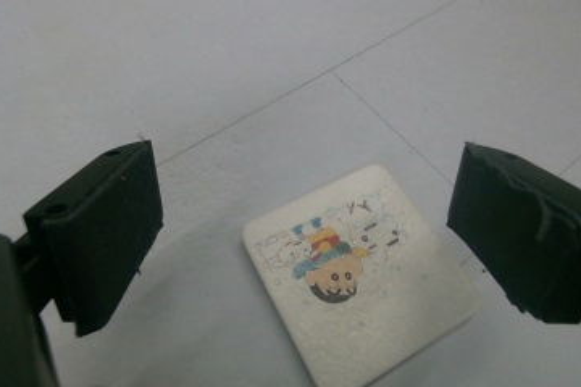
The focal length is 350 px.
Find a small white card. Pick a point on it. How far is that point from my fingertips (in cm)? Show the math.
Where the fingertips would meet: pixel (298, 178), depth ≈ 10.8 cm
Small white card: pixel (372, 292), depth ≈ 10.9 cm
Forward = object depth − fingertip depth = 10.9 − 10.8 = 0.1 cm
Right of the fingertips ≈ 2.3 cm
Down from the fingertips ≈ 3.5 cm
Total distance = √(forward² + right² + down²) = √(0.1² + 2.3² + 3.5²) = 4.2 cm
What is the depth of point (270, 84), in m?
0.152
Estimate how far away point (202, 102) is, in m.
0.146
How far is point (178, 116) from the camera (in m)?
0.142
